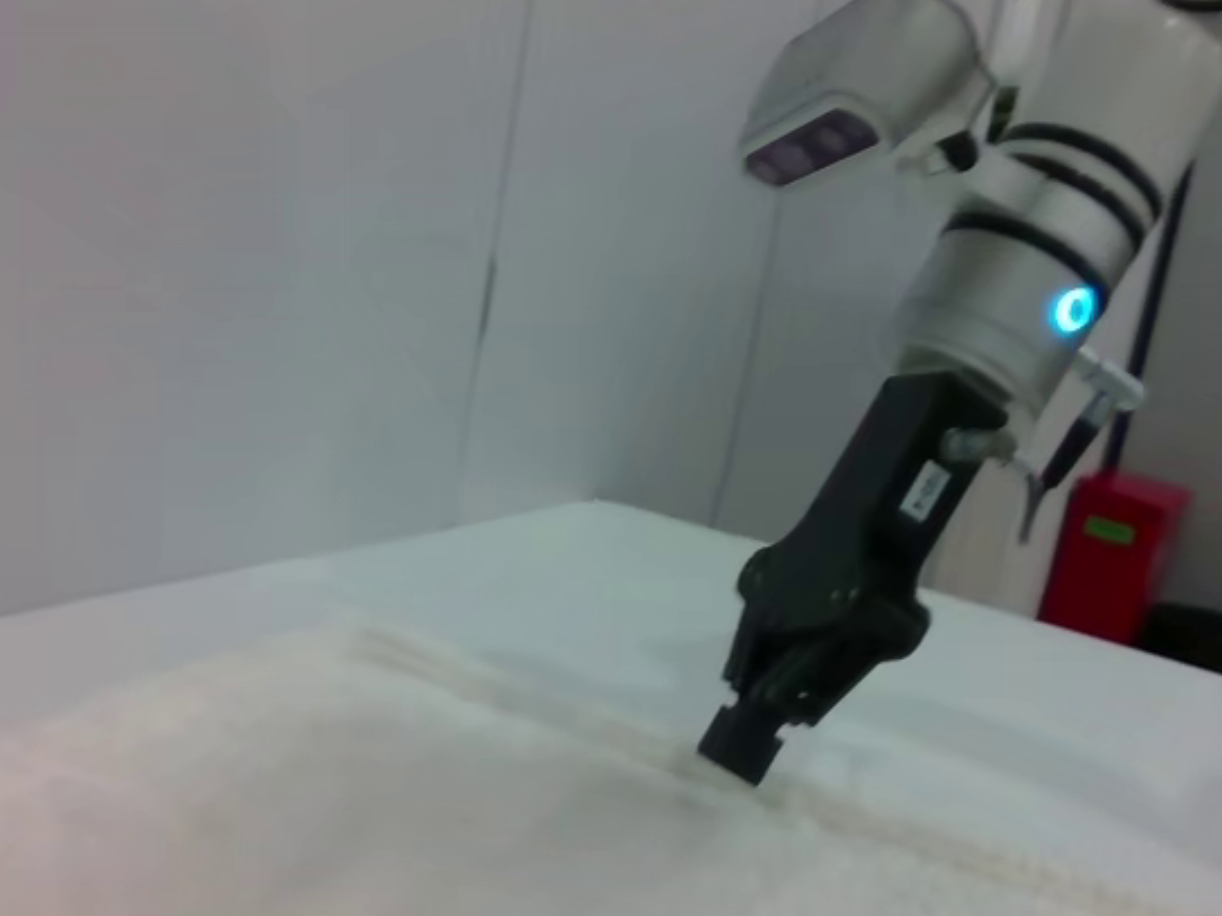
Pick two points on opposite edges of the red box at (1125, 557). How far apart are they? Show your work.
Physical span ≈ 19.2 cm
Opposite edges: (1061, 539), (1163, 569)
Span in pixels = sqrt((1163 - 1061)^2 + (569 - 539)^2) = 106 px
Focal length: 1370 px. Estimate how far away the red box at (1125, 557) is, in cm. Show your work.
Depth = focal length * physical span / span in pixels = 1370 * 19.2 / 106 = 248.2 cm
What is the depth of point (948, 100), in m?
0.339
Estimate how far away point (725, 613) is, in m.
0.719
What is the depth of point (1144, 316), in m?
2.658
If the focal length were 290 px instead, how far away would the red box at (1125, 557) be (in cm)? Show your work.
Depth = focal length * physical span / span in pixels = 290 * 19.2 / 106 = 52.5 cm
